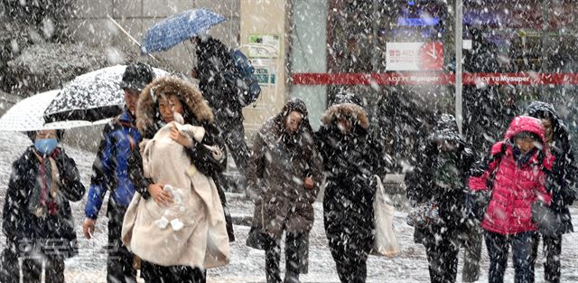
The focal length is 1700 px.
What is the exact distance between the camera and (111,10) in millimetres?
29507

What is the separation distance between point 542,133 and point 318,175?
181 centimetres

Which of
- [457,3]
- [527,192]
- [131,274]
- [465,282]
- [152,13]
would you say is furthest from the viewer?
[152,13]

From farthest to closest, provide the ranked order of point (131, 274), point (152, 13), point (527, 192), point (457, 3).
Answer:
point (152, 13), point (457, 3), point (527, 192), point (131, 274)

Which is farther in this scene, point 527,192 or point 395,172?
point 395,172

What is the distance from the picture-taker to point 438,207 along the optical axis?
13728mm

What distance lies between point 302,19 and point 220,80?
28.8 feet

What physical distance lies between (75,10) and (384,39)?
240 inches

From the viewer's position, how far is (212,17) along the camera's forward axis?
18.9 m

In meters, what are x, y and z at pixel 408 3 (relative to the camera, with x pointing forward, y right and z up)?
(27.24, 1.92, 2.21)

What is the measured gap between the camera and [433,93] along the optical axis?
26.8 metres

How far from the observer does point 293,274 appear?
13606 mm

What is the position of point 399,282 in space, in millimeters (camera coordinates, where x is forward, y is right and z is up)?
(15413, 1003, -1277)

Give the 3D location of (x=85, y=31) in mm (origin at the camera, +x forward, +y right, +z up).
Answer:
(29898, -3581, 1937)

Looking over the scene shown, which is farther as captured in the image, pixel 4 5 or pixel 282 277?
pixel 4 5

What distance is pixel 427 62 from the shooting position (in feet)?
88.2

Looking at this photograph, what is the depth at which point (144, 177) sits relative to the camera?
32.4ft

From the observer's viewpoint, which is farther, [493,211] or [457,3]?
[457,3]

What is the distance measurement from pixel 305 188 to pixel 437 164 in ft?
3.69

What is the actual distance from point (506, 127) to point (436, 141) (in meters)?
13.2

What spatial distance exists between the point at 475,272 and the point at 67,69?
41.9 ft

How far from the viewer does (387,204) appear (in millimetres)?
13459

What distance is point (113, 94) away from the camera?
11.8 metres
